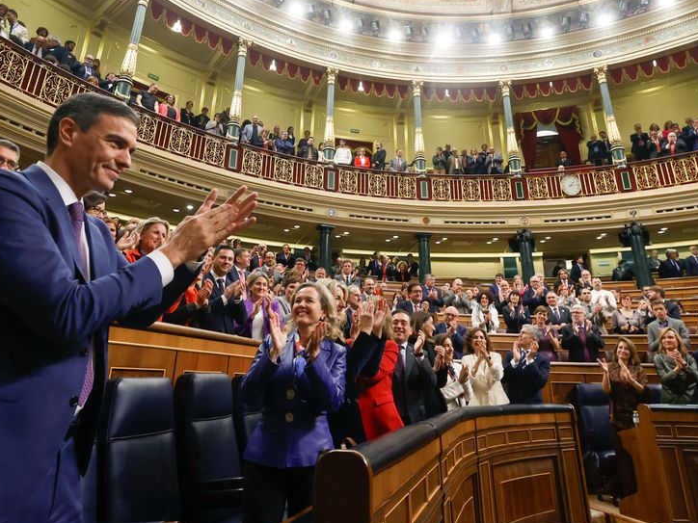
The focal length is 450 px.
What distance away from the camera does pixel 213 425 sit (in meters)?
2.02

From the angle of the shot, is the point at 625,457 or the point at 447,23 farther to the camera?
the point at 447,23

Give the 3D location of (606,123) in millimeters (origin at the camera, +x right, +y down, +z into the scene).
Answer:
(6705, -3625, 12387)

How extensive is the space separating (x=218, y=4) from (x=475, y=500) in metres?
11.6

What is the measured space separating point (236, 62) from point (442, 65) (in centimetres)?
575

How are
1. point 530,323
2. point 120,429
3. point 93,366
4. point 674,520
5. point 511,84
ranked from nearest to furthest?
point 93,366 < point 120,429 < point 674,520 < point 530,323 < point 511,84

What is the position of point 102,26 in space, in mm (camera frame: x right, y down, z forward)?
(-5922, -5651, 10186)

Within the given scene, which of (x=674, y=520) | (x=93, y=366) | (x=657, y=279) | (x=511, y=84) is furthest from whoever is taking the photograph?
(x=511, y=84)

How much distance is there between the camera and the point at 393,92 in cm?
1314

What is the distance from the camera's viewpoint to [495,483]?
235cm

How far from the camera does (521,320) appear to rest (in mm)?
6806

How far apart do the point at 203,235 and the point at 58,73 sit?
8.02 m

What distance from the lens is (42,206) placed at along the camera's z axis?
31.5 inches

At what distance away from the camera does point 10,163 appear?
1585 mm

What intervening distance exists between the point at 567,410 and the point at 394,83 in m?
11.3

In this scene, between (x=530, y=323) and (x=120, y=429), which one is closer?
(x=120, y=429)

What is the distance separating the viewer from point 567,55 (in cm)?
1262

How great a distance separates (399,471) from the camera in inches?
44.5

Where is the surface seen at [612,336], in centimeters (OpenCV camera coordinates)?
(338, 97, 613)

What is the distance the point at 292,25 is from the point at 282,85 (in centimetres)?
172

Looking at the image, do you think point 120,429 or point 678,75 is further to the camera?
point 678,75

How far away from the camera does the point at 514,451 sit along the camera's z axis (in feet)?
8.37

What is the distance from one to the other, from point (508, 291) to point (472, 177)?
5.07m
